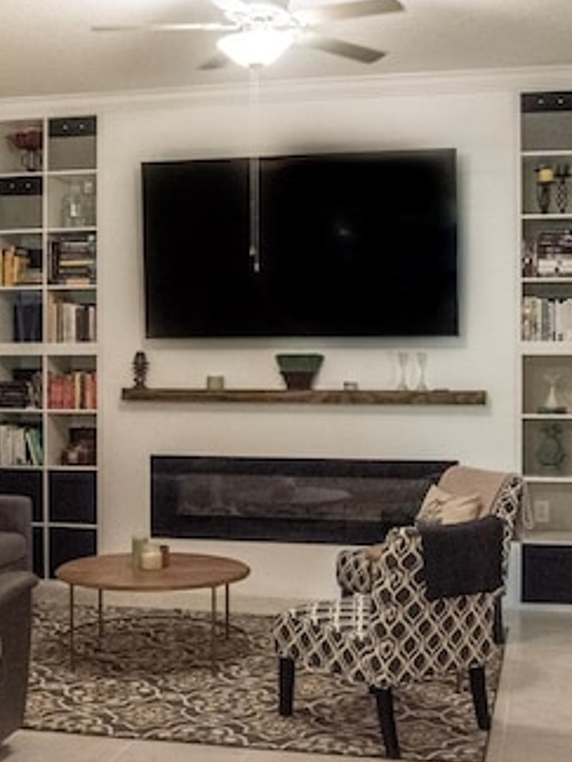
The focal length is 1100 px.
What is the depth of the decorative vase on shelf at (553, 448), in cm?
617.2
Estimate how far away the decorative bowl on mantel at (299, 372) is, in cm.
631.6
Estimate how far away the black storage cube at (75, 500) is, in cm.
666.0
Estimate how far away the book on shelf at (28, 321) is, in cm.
680.1
